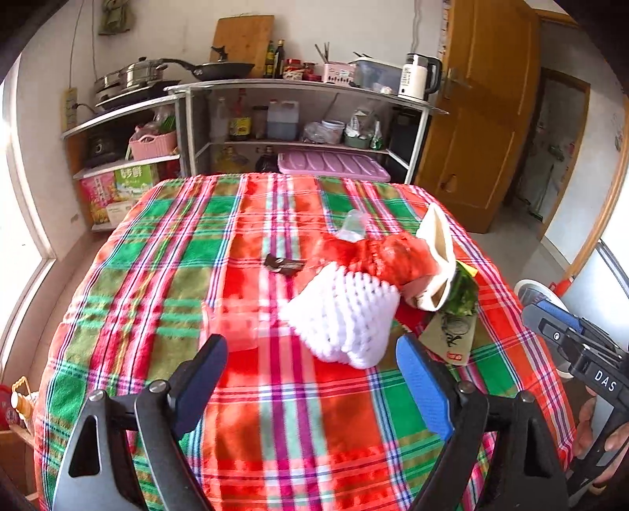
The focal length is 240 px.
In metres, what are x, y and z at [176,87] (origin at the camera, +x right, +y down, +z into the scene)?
(-0.506, -0.693, 0.609)

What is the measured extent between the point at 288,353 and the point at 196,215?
0.248 meters

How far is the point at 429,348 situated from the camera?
0.630 ft

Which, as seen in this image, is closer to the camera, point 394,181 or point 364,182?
point 364,182

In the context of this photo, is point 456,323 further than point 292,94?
No

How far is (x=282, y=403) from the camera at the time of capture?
15.1 cm

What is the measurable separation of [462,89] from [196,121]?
4.223ft

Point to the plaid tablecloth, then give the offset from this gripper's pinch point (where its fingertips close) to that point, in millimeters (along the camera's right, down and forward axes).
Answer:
[251,236], offset (-72, -76, 157)

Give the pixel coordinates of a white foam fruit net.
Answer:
(345,318)

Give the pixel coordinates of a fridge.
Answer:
[613, 283]

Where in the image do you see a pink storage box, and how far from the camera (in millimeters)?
(330, 165), 1066 millimeters

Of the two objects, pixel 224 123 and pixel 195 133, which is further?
pixel 224 123

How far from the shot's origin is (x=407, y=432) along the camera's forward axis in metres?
0.139

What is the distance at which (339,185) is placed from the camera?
420 millimetres

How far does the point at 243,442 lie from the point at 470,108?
149.2 cm

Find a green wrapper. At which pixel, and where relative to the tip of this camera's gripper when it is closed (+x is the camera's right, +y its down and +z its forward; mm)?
(457,311), offset (141, 4, 69)

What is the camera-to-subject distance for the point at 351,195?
40.3cm

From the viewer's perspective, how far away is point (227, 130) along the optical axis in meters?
1.025

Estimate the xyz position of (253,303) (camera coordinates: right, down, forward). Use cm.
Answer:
(-5.1, 3.0, 21.2)

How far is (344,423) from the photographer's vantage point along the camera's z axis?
0.474 feet

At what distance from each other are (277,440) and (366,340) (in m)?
0.090

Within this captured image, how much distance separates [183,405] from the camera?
62 millimetres

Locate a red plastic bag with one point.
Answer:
(377, 255)
